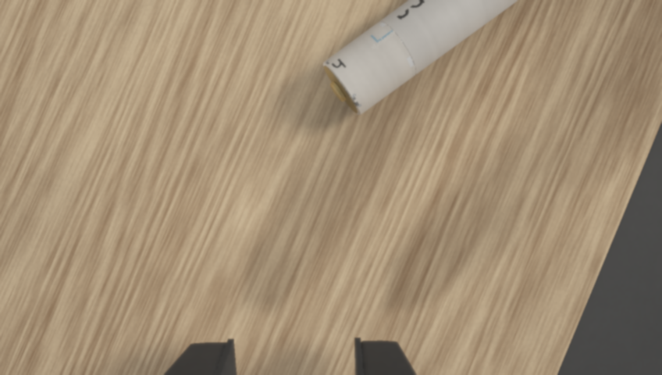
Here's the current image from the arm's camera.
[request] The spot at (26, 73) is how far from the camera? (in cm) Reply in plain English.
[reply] About 12.2 cm.
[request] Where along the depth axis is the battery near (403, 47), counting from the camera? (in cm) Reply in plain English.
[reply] About 10.5 cm.
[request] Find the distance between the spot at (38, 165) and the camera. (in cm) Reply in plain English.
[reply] About 12.1 cm from the camera.
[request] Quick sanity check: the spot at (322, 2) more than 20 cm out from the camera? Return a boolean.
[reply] false
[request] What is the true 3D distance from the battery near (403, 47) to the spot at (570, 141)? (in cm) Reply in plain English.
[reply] Around 4.7 cm, point to point.
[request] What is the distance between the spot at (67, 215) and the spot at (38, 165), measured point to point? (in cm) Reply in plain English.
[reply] Just about 1.4 cm.
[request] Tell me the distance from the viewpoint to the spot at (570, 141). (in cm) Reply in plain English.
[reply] That's 11.7 cm.
